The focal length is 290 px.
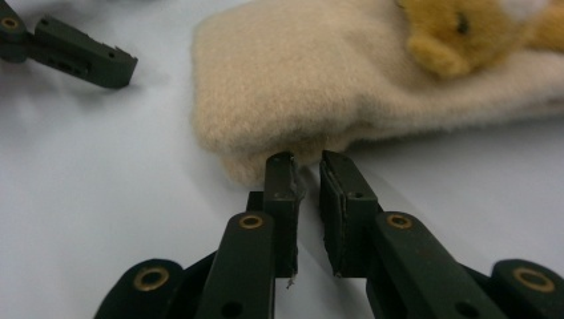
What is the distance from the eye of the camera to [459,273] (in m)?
0.052

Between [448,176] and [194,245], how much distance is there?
10.3 centimetres

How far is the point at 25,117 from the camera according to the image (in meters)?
0.155

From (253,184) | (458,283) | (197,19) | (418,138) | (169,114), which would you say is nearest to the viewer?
(458,283)

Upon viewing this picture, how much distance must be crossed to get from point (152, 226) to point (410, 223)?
0.098m

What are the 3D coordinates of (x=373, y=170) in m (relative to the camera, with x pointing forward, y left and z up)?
(0.118, -0.037, -0.005)

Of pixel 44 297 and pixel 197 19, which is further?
pixel 197 19

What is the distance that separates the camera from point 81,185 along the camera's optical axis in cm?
13.1

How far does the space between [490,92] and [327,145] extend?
4.9 cm

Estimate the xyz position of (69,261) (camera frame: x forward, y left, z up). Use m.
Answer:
(0.114, 0.084, -0.041)

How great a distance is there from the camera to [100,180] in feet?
0.432

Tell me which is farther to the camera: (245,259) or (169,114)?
(169,114)

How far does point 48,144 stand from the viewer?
14.5cm

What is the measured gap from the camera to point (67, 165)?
5.41 inches

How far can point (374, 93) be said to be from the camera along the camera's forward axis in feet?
0.269

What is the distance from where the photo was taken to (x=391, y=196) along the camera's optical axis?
0.112 meters

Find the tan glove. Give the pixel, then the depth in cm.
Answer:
[371, 85], 8.2 cm

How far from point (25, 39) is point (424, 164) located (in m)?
0.177
